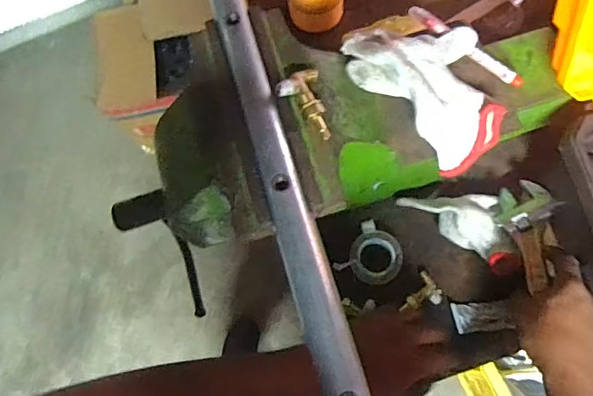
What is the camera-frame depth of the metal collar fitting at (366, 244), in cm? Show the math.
Opposite edges: (390, 233), (359, 281)
Actual size across the line of sight ~ 6.7 cm
Apparent size = sqrt((390 - 359)**2 + (281 - 233)**2) = 57 px
Focal length ~ 490 px
Depth = focal length * actual size / apparent size = 490 * 6.7 / 57 = 57.6 cm
